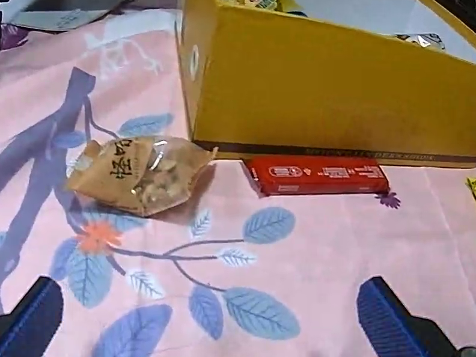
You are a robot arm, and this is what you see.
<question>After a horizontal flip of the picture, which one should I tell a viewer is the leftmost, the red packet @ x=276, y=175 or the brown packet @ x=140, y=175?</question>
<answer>The red packet</answer>
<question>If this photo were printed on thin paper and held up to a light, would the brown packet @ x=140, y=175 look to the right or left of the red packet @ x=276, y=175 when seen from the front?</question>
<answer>Left</answer>
